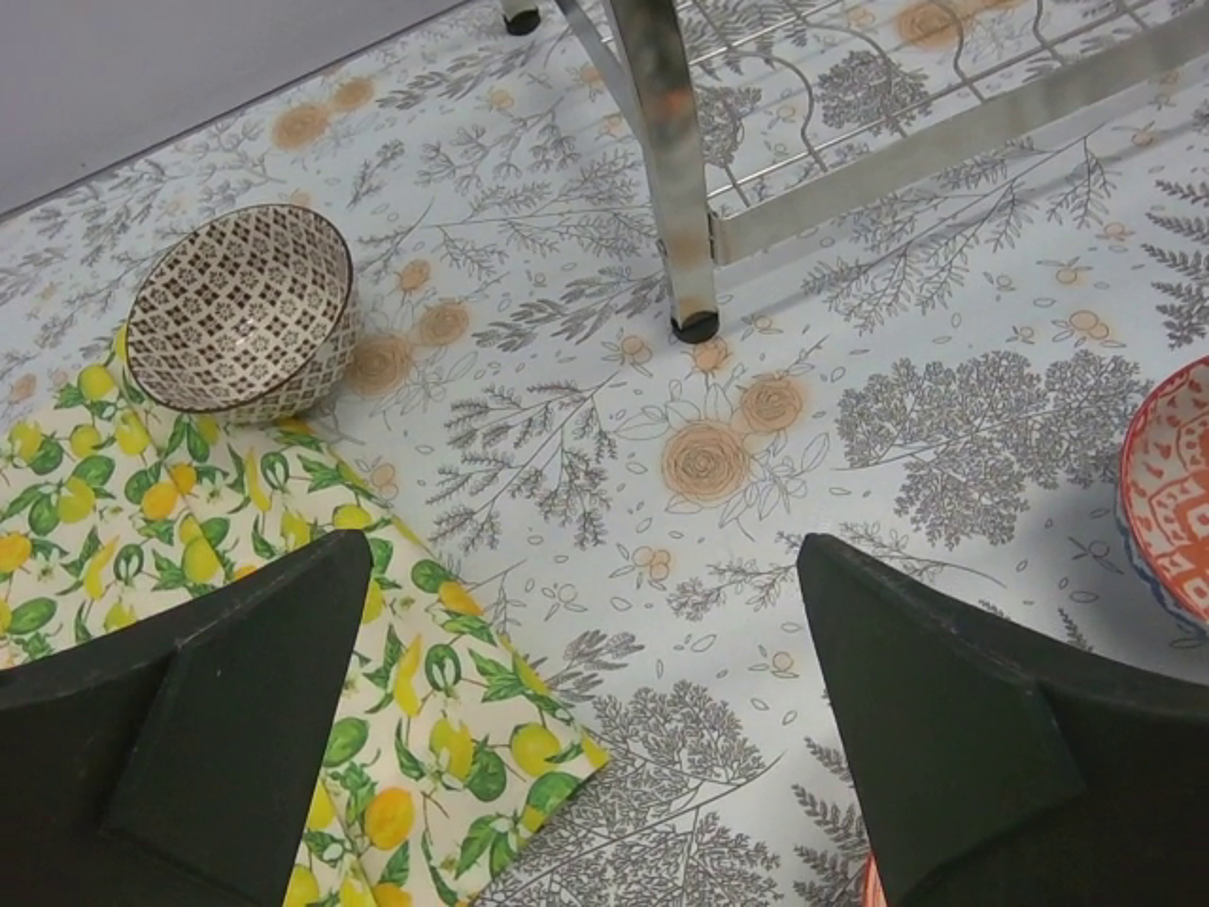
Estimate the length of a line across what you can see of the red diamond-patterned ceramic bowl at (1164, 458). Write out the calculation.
Physical span ≈ 7.6 cm
Opposite edges: (1164, 382), (1164, 605)
Apparent span = 605 - 382 = 223 px
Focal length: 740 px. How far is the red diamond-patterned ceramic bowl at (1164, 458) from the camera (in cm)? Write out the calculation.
Depth = focal length · physical span / apparent span = 740 · 7.6 / 223 = 25.2 cm
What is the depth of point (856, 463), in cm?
32.2
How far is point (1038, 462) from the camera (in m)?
0.306
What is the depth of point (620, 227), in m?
0.396
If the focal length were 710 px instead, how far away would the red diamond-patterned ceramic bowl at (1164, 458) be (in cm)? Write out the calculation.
Depth = focal length · physical span / apparent span = 710 · 7.6 / 223 = 24.2 cm
